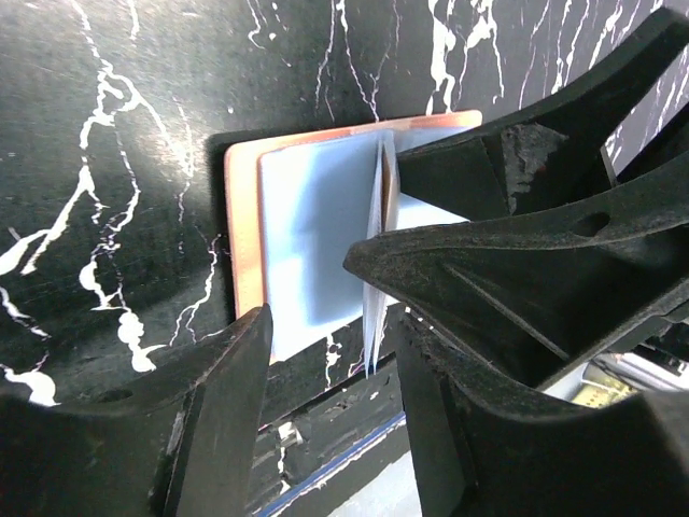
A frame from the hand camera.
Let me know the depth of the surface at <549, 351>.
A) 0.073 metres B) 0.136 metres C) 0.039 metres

B)

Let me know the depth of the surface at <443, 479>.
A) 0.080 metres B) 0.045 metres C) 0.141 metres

A)

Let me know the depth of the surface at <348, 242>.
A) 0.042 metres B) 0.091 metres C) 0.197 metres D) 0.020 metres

C)

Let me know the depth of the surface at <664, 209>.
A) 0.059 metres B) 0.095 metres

B)

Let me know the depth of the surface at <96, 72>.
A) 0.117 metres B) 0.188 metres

A)

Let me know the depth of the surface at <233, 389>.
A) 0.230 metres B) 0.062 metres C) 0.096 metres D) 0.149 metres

C)

